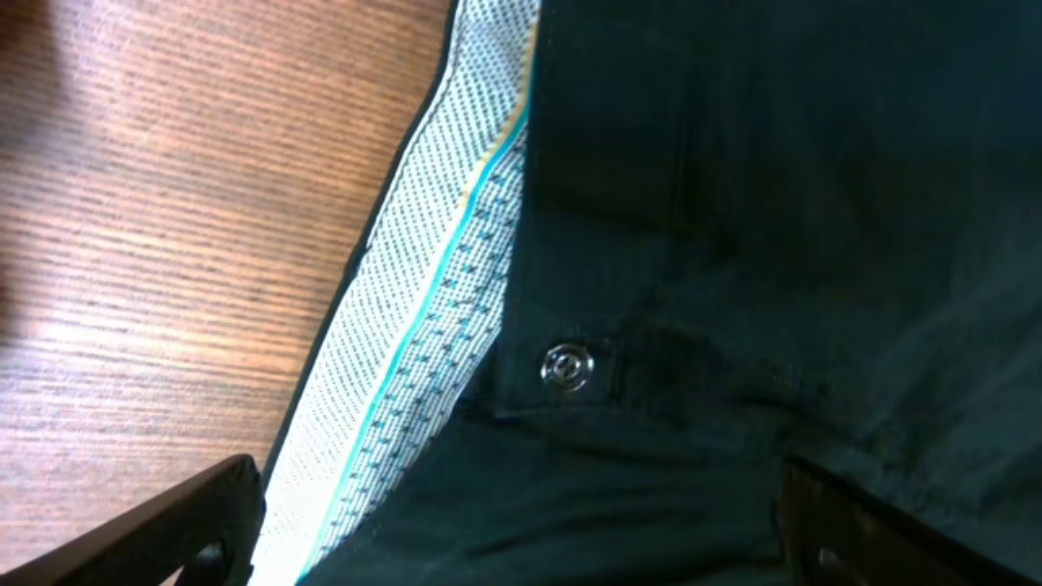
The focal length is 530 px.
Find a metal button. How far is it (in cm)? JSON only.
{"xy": [565, 371], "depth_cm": 16.6}
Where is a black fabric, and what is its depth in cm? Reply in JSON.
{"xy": [779, 244], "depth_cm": 16.9}
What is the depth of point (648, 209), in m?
0.152
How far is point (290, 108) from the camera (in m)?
0.120
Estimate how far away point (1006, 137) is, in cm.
17.1
